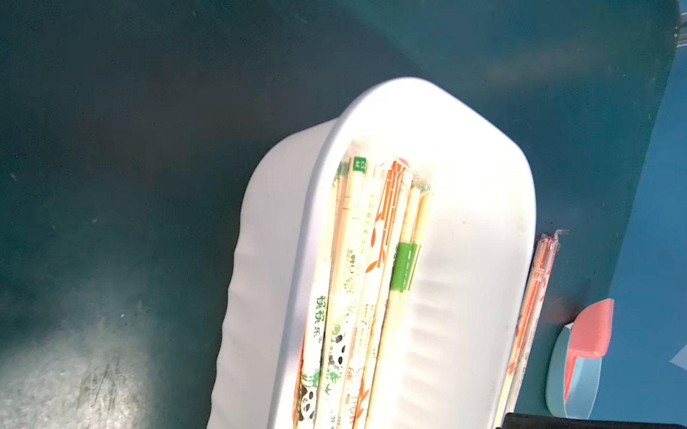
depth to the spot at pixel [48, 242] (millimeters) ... 103
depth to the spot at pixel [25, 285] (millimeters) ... 99
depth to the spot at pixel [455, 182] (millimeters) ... 220
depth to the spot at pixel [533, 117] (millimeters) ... 345
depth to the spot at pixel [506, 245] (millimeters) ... 221
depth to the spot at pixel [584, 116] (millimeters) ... 424
